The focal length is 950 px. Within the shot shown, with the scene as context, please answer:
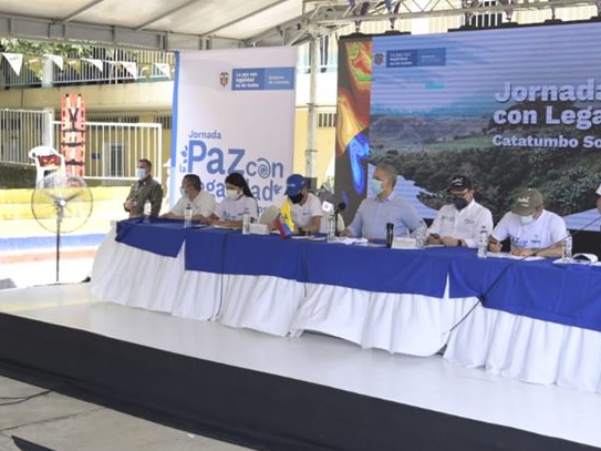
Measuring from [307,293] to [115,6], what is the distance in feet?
16.4

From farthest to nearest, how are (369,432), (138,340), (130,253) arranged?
(130,253) → (138,340) → (369,432)

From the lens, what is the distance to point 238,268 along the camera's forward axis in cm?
701

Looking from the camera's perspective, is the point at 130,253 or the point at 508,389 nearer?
the point at 508,389

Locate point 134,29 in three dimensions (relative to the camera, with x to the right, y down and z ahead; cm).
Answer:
(-196, -231, 1108)

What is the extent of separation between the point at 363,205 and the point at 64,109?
36.5ft

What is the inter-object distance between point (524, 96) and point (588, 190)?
1229 mm

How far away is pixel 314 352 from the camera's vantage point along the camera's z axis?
20.4 ft

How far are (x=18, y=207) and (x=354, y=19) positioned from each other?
717 cm

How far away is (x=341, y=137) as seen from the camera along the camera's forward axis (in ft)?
39.3

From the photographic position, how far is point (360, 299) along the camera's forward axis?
6355 millimetres

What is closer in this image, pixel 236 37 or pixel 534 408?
pixel 534 408

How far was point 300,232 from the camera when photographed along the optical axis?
289 inches

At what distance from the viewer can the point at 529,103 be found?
34.2 feet

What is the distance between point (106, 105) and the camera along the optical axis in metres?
22.0

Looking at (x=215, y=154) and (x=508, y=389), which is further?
(x=215, y=154)

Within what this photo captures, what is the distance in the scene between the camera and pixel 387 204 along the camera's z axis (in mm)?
7088

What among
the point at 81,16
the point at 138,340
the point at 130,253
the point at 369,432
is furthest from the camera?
the point at 81,16

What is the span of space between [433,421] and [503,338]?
1179mm

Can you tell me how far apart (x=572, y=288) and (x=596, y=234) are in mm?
4882

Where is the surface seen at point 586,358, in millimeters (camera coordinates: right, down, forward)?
(1586, 738, 5388)

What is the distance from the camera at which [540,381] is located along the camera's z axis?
552 centimetres

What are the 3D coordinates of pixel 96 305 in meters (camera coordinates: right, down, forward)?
(-1.68, 0.66, 7.81)
